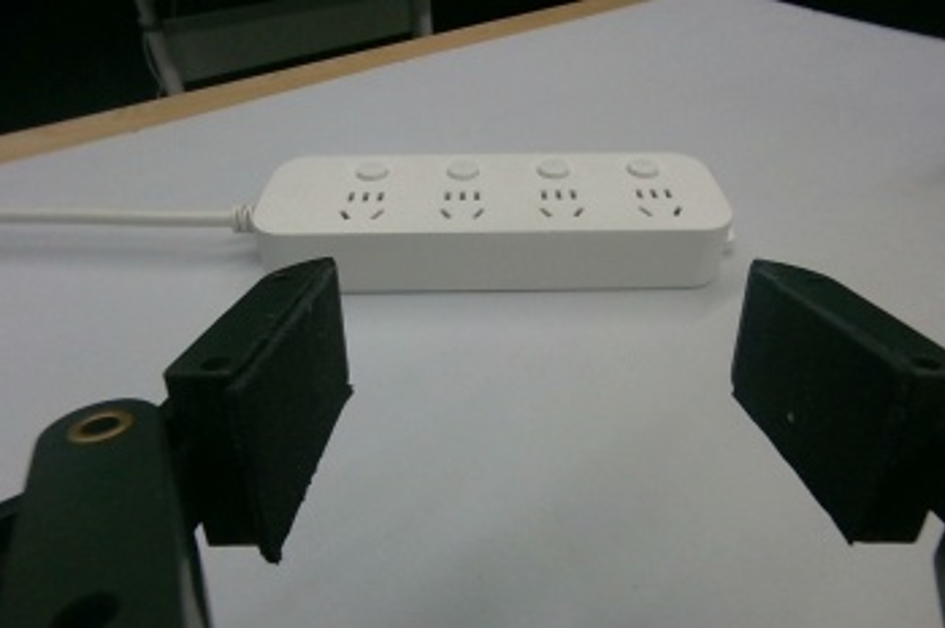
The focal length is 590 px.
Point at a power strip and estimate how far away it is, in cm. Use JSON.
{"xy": [488, 220], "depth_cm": 24.7}
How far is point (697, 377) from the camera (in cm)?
22.3
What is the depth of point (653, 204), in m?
0.257
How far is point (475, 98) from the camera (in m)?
0.422
